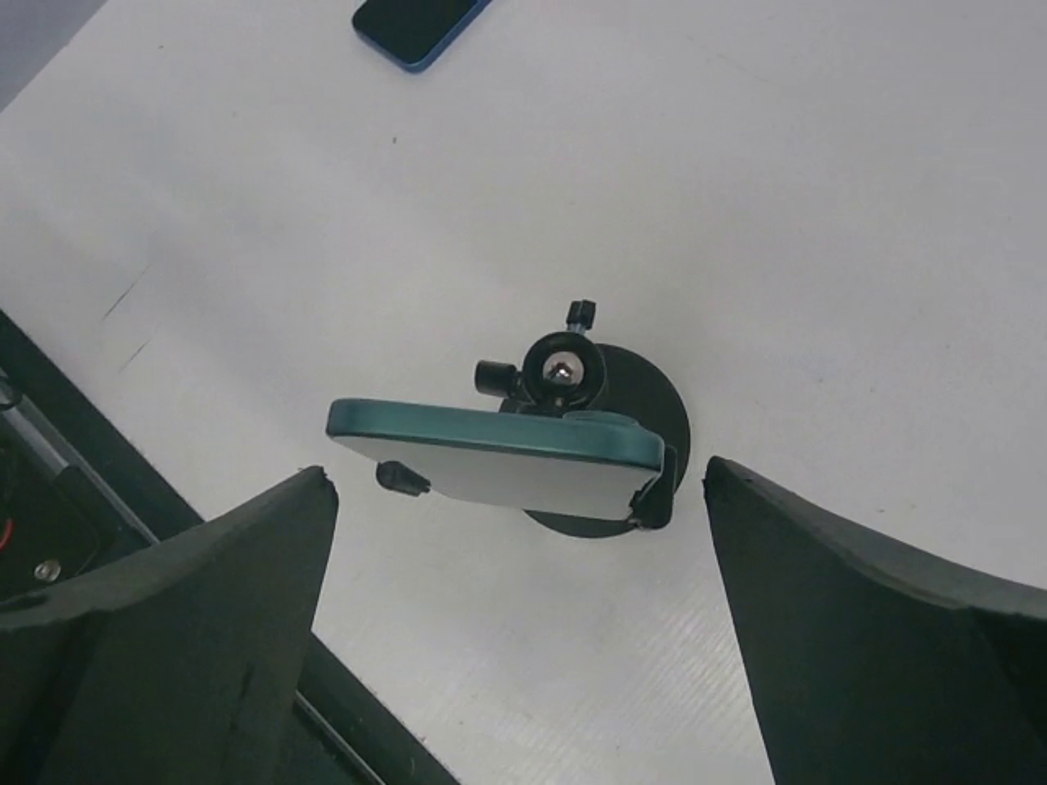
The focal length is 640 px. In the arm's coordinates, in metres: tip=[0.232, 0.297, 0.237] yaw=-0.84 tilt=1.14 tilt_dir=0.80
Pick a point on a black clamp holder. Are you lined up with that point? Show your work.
Black clamp holder: at (568, 372)
Going straight down, the gripper lands at: (519, 476)
Offset right in the picture ≈ 0.008 m
Offset up in the picture ≈ 0.039 m
Picture right, in the arm's axes = (cos(yaw), sin(yaw)) = (cos(-0.84), sin(-0.84)) = (0.667, -0.745)
Picture up, in the arm's axes = (-sin(yaw), cos(yaw)) = (0.745, 0.667)
Move = offset right × picture right + offset up × picture up = 0.008 × (0.667, -0.745) + 0.039 × (0.745, 0.667) = (0.034, 0.020) m
Target = tip + move = (0.232, 0.297) + (0.034, 0.020) = (0.266, 0.317) m
Length of the move = √(0.034² + 0.020²) = 0.039 m
Lined up (within 0.02 m)? 0.039 ≥ 0.02, so no
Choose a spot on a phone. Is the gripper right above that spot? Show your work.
Phone: at (409, 31)
Going straight down, the gripper lands at: (519, 476)
Offset right in the picture ≈ -0.117 m
Offset up in the picture ≈ 0.348 m
Picture right, in the arm's axes = (cos(yaw), sin(yaw)) = (cos(-0.84), sin(-0.84)) = (0.667, -0.745)
Picture up, in the arm's axes = (-sin(yaw), cos(yaw)) = (0.745, 0.667)
Move = offset right × picture right + offset up × picture up = -0.117 × (0.667, -0.745) + 0.348 × (0.745, 0.667) = (0.181, 0.319) m
Target = tip + move = (0.232, 0.297) + (0.181, 0.319) = (0.413, 0.616) m
Length of the move = √(0.181² + 0.319²) = 0.367 m
Lined up (within 0.02 m)? 0.367 ≥ 0.02, so no
